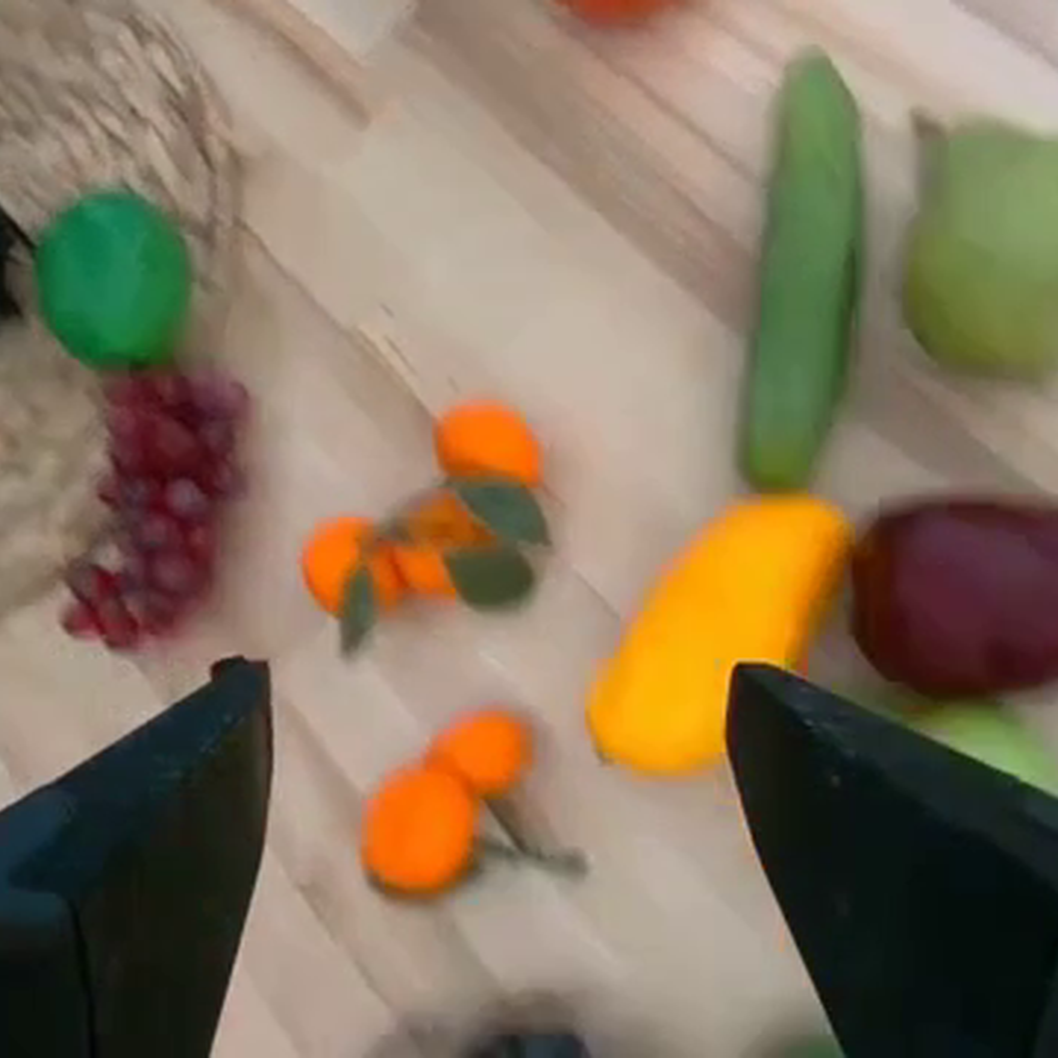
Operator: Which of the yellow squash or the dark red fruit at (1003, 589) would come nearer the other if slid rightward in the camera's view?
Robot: the yellow squash
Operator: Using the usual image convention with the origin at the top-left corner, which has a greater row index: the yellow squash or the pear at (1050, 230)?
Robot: the yellow squash
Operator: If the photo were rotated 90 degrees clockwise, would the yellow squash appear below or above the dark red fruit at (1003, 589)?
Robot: above
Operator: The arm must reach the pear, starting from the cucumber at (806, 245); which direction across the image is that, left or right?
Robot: right
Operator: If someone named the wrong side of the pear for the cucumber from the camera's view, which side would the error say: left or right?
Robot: right
